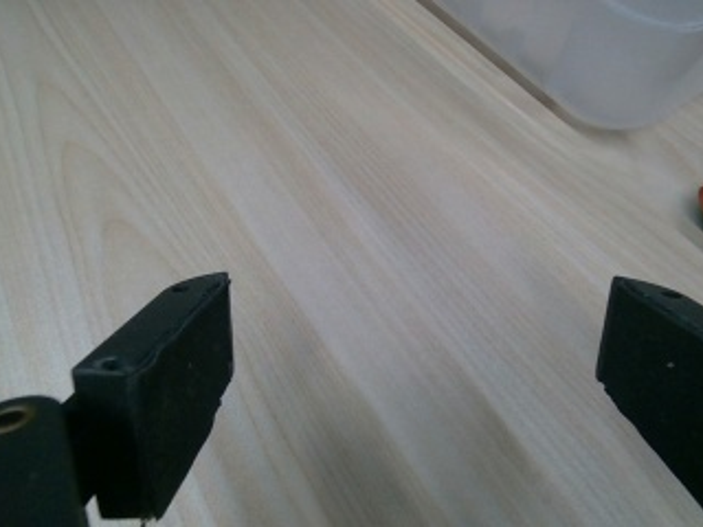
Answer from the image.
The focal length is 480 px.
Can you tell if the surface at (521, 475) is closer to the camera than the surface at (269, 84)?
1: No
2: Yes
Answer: 2
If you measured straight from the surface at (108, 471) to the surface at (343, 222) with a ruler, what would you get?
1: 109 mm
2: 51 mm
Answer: 1
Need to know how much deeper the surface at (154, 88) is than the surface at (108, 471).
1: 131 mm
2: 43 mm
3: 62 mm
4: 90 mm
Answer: 1
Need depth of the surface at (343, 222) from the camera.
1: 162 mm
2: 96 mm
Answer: 1
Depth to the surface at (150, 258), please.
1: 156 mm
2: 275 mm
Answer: 1
